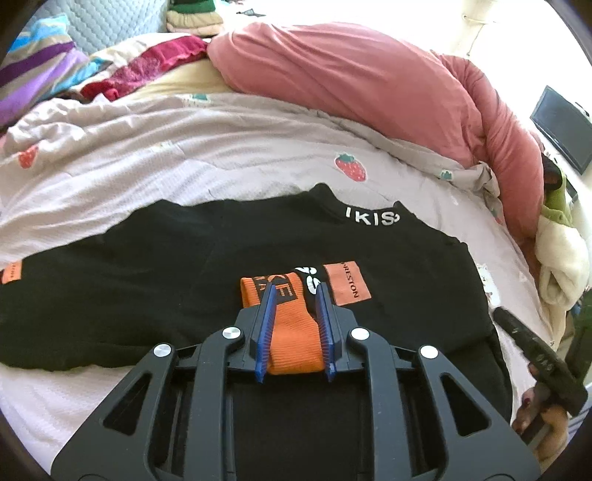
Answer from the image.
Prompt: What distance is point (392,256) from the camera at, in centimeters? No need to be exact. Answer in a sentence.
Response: The estimated depth of point (392,256) from the camera is 26 cm.

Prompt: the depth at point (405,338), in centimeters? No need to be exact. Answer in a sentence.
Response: The range from the camera to point (405,338) is 19 cm.

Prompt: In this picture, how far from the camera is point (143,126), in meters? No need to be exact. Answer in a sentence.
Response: Measured from the camera, point (143,126) is 0.27 m away.

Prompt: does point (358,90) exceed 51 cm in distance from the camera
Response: No.

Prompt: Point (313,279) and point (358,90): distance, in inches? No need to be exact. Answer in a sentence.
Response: A straight line from point (313,279) to point (358,90) would be 15 in long.

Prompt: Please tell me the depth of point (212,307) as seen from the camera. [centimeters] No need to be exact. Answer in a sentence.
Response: Point (212,307) lies at roughly 16 cm from the camera.

